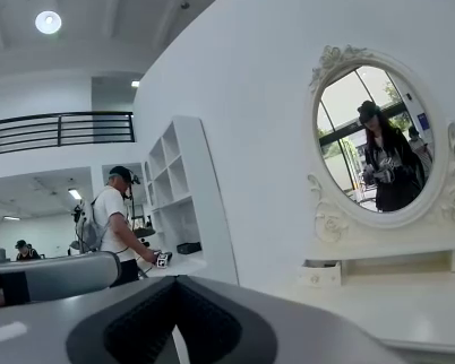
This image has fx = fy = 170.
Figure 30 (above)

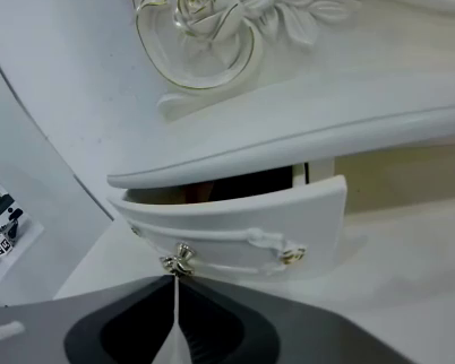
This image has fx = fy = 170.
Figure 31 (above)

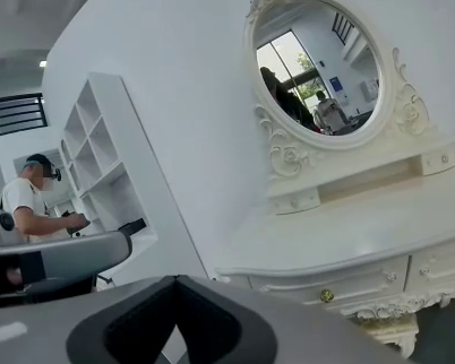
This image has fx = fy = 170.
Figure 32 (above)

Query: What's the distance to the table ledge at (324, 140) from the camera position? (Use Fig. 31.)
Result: The distance from the camera to the table ledge at (324, 140) is 0.07 m.
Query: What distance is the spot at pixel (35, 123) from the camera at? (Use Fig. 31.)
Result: Measured from the camera, the spot at pixel (35, 123) is 0.37 m away.
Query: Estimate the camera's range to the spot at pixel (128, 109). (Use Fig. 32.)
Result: The distance between the camera and the spot at pixel (128, 109) comes out to 0.94 m.
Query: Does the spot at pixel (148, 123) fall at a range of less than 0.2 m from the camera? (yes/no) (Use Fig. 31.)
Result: No
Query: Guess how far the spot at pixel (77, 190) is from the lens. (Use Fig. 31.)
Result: Seen from the camera, the spot at pixel (77, 190) lies at a depth of 0.53 m.
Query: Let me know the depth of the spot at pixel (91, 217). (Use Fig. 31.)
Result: The spot at pixel (91, 217) has a depth from the camera of 0.59 m.
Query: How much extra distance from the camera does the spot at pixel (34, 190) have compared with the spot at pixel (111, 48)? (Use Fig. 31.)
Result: The additional distance from the camera to the spot at pixel (34, 190), beyond the spot at pixel (111, 48), is 0.17 m.
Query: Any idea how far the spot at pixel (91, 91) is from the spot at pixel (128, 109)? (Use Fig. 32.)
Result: Measured point to point, the spot at pixel (91, 91) and the spot at pixel (128, 109) are 0.29 m apart.
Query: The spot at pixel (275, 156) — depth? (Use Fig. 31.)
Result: Relative to the camera, the spot at pixel (275, 156) sits at a depth of 0.07 m.
